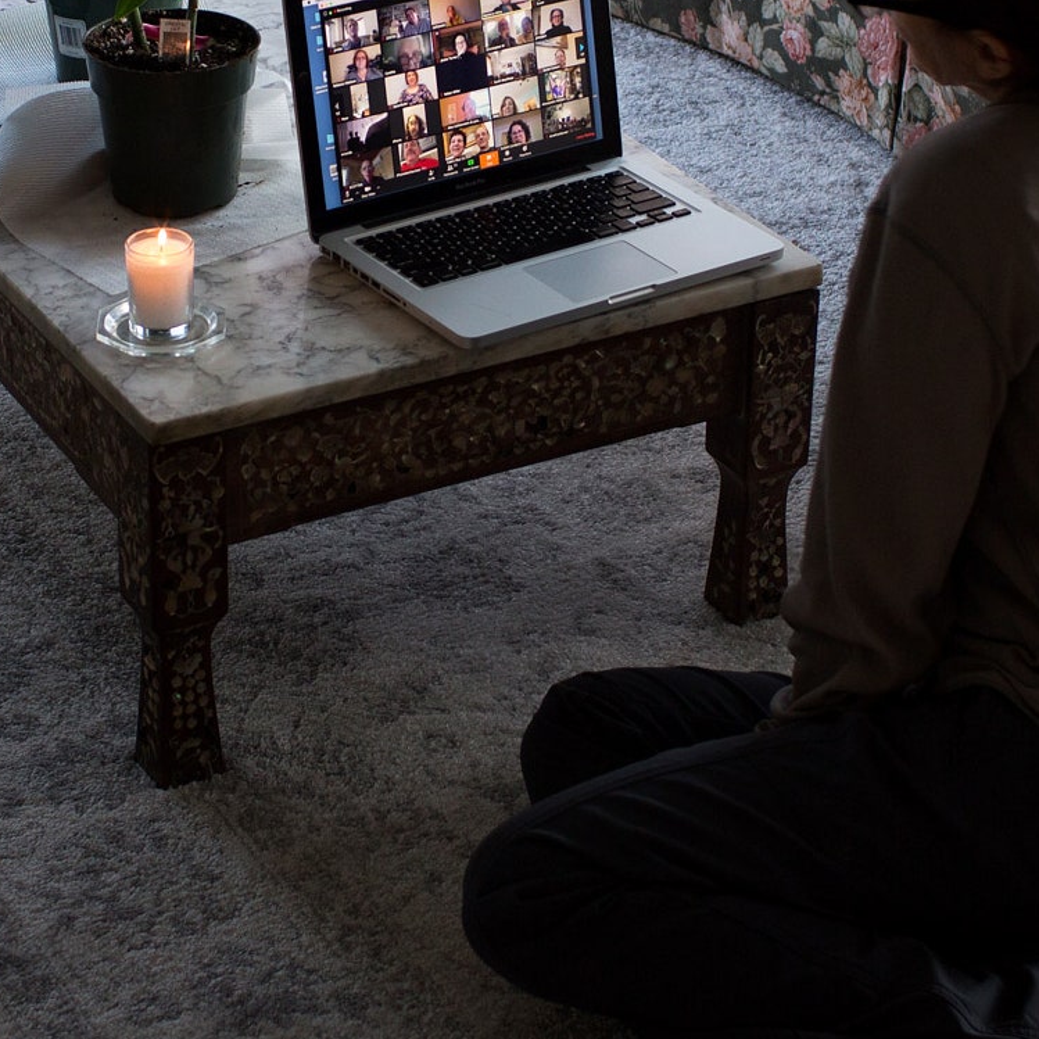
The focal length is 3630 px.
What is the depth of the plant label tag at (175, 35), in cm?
322.7
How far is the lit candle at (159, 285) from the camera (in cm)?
304.9
